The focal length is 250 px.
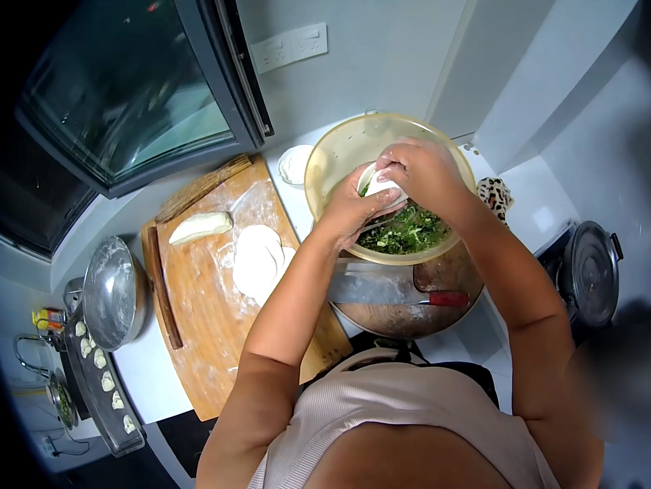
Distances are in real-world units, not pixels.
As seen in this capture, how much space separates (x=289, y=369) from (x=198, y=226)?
0.478 metres

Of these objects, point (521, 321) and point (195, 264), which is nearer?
point (521, 321)

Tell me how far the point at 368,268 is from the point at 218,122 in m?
0.673

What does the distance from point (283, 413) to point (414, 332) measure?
13.20 inches

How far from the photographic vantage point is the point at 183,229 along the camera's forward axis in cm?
62.3

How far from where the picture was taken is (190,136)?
73.1 centimetres

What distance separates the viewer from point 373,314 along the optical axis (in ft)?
1.649

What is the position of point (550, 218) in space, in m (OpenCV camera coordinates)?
(1.991, -0.268, 1.575)

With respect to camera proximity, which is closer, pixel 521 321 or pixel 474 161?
pixel 521 321

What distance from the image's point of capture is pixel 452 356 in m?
1.178

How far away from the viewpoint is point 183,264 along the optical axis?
64.5 cm

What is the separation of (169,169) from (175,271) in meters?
0.303

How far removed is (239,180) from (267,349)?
1.797 ft

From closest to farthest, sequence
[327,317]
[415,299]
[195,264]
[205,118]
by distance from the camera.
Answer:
[415,299]
[327,317]
[195,264]
[205,118]

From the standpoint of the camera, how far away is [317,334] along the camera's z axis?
1.827ft

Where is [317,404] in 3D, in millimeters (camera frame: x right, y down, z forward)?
(-15, 168, 229)

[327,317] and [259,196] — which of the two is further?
[259,196]

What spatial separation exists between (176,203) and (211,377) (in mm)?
495

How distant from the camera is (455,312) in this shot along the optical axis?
1.568ft

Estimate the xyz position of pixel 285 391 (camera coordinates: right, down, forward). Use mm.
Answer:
(-57, 182, 277)

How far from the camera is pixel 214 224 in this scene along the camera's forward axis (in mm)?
629

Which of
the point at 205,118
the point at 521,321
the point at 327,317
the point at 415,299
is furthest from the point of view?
the point at 205,118

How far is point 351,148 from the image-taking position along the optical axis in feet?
2.233
